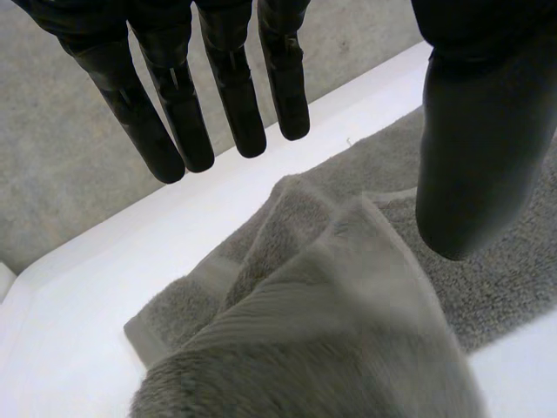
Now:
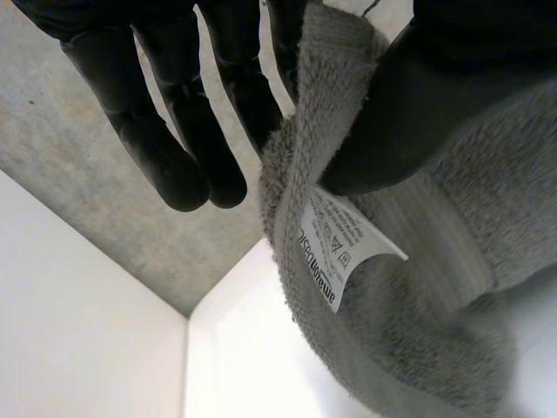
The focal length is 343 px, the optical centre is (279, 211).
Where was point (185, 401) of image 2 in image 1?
out of view
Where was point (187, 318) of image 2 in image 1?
[16, 273]
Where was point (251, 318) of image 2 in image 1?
[83, 287]
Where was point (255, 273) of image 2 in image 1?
[109, 239]
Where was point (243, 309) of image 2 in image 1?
[78, 276]
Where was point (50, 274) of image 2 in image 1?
out of view
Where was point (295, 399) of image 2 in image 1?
[85, 384]
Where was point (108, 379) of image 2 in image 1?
out of view
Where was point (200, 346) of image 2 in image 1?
[14, 308]
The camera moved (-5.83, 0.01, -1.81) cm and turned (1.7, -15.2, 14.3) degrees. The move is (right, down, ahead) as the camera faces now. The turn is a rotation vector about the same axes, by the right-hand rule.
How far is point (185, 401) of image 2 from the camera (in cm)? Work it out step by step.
Match in image 1: out of view, so can't triangulate
Estimated depth: about 46.4 cm
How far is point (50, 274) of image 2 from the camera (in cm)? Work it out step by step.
Match in image 1: out of view, so can't triangulate
Estimated depth: about 47.9 cm
